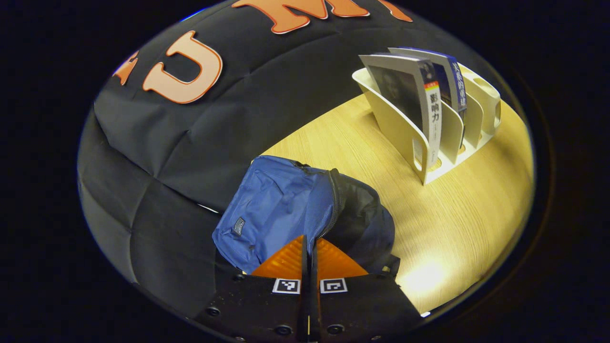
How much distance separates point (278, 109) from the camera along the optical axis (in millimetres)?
498

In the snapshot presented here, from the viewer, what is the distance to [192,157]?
1.784 ft

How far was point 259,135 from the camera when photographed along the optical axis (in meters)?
0.578

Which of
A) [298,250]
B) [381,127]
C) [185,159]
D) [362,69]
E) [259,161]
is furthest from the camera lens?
[185,159]

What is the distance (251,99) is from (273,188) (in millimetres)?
361

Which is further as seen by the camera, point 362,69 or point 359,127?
point 359,127

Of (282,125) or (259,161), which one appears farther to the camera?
(282,125)

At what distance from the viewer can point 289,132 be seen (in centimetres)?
60.0

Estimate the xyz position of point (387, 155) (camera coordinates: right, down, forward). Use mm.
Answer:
(195, -56, 313)

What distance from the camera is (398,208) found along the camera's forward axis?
234 mm

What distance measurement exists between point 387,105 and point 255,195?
35.6 centimetres

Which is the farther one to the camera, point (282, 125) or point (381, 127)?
point (282, 125)

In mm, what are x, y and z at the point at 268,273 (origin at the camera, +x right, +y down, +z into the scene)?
(-23, 70, 77)

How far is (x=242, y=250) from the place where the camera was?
278mm

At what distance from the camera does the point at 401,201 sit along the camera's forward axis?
23.7cm

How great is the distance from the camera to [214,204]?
0.689 m

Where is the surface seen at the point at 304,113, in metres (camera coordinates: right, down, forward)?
(0.005, -0.273, 0.534)

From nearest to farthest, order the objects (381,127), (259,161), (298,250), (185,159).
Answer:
(298,250)
(381,127)
(259,161)
(185,159)

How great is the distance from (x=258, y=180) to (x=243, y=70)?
1.285 feet

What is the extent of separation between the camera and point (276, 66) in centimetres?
34.9

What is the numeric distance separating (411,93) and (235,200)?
0.466 metres

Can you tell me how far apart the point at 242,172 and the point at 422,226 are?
723 mm

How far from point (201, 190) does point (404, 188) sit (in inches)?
31.29
